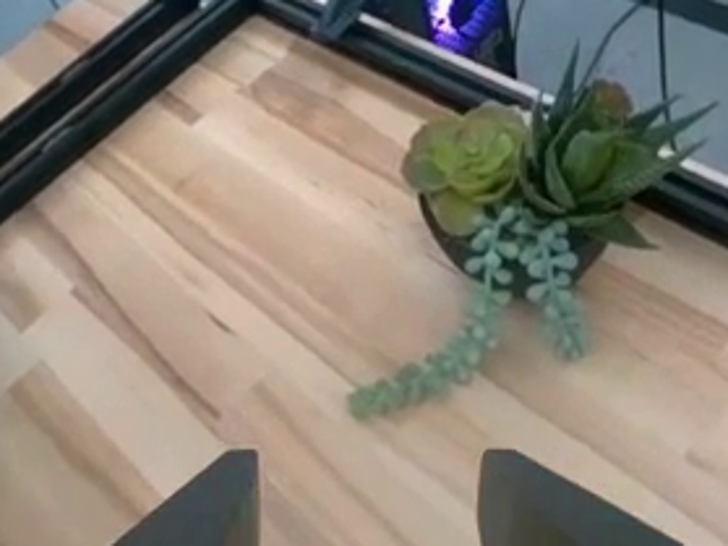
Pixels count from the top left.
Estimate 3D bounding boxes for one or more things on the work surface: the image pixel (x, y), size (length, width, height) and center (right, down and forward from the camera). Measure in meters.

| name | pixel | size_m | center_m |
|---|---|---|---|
| potted succulent plant | [523, 205] | [0.150, 0.122, 0.105] | [0.070, -0.003, 0.409] |

